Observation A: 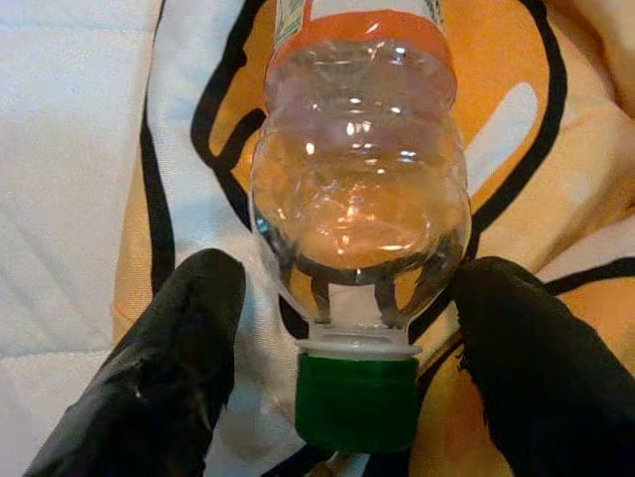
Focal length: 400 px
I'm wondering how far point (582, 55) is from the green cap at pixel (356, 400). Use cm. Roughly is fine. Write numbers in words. thirteen centimetres
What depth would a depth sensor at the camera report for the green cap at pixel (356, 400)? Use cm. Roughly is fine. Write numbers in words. eight centimetres
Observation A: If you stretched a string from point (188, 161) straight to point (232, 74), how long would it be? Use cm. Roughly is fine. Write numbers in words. three centimetres
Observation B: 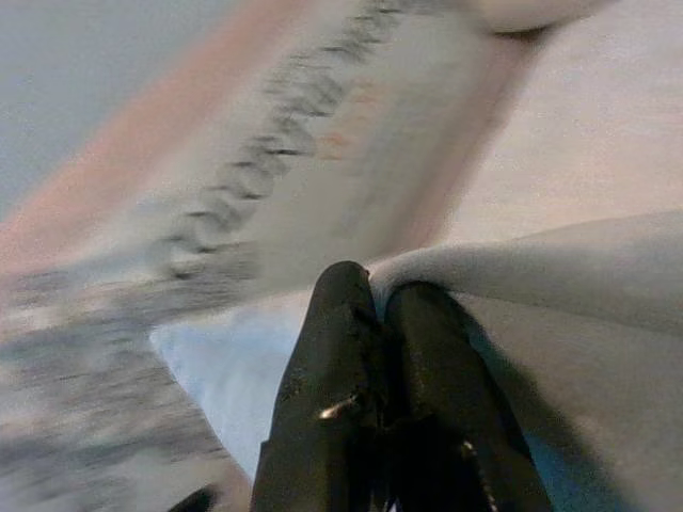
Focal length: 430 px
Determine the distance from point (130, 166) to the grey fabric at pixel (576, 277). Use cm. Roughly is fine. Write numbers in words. sixty centimetres
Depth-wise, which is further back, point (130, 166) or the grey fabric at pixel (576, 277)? point (130, 166)
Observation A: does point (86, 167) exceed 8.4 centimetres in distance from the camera yes
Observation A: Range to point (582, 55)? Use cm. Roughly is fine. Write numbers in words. thirteen centimetres
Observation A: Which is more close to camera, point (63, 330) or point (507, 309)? point (507, 309)
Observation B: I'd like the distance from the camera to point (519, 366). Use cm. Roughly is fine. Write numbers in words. eight centimetres
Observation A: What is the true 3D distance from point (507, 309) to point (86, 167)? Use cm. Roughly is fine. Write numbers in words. thirteen centimetres
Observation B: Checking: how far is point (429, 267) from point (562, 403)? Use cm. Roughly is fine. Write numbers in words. three centimetres
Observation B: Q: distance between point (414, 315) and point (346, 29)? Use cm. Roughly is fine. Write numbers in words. seventy-nine centimetres
